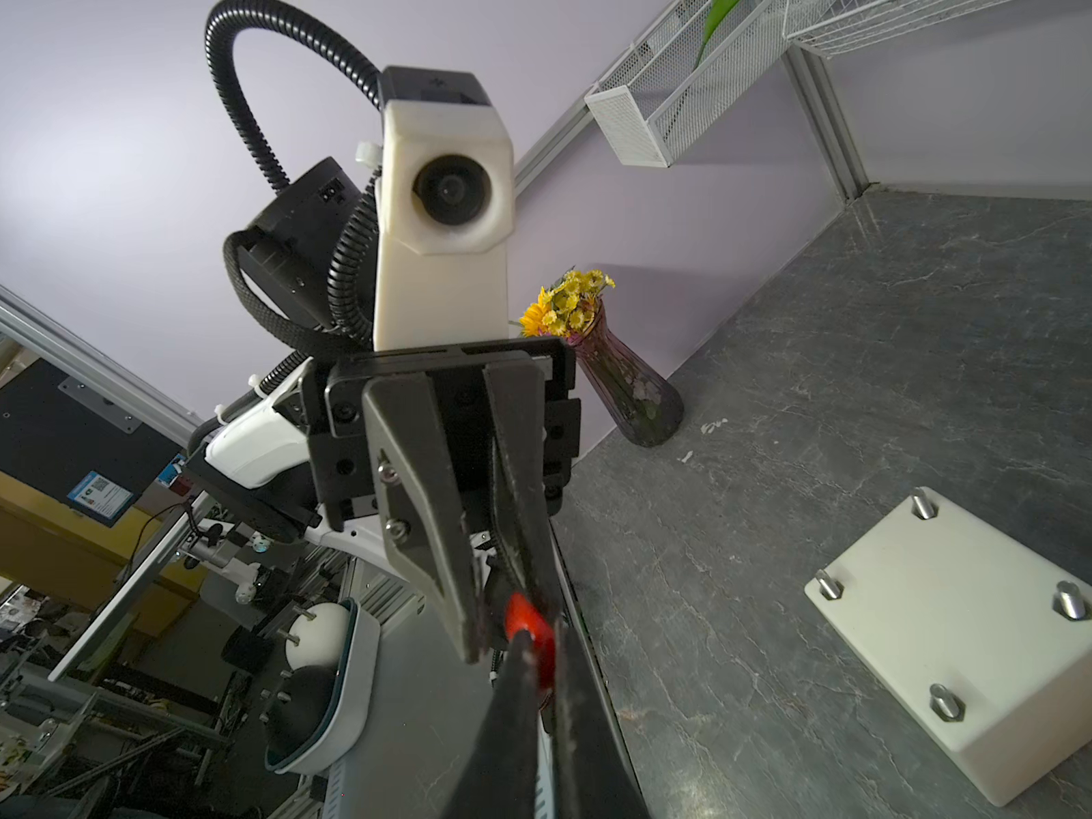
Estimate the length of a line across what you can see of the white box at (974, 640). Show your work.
Real size ≈ 10.9 cm
Edges: (903, 705), (1057, 567)
Size in pixels = √((1057 − 903)² + (705 − 567)²) = 207 px
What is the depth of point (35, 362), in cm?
67.0
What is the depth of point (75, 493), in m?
0.710
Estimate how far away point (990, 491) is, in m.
0.383
